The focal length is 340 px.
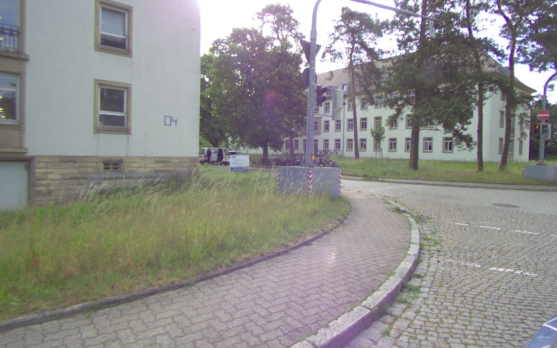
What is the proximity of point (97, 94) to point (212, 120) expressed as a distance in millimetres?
36279

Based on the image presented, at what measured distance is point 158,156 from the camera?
16541 millimetres

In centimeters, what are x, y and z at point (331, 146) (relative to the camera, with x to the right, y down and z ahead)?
(1020, -503, 6402)

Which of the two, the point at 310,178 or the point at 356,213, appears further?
the point at 310,178

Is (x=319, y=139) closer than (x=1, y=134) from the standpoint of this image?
No

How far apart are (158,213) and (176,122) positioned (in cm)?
1195

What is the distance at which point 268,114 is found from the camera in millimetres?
31831

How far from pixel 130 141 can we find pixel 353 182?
444 inches

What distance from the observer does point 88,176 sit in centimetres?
1471

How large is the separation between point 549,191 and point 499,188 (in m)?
1.96

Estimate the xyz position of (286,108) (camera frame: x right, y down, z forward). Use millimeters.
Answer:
(829, -6281, 33034)

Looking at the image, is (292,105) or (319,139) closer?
(292,105)

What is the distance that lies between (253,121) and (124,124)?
14.3 meters

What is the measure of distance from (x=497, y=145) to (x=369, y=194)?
40063 millimetres

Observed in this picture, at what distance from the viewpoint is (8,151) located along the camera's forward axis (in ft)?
42.6

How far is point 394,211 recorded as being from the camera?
926 centimetres

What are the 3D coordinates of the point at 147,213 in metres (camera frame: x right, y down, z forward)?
(-2.30, 0.66, 6.00)

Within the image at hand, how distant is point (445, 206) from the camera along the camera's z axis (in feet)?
34.0

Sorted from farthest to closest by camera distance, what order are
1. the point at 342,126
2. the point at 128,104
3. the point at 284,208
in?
the point at 342,126 > the point at 128,104 > the point at 284,208

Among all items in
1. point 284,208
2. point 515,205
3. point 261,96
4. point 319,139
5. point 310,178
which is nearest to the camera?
point 284,208

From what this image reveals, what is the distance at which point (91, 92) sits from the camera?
14.6 metres

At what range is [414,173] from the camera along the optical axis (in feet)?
72.9

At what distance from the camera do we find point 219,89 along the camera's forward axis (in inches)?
1176
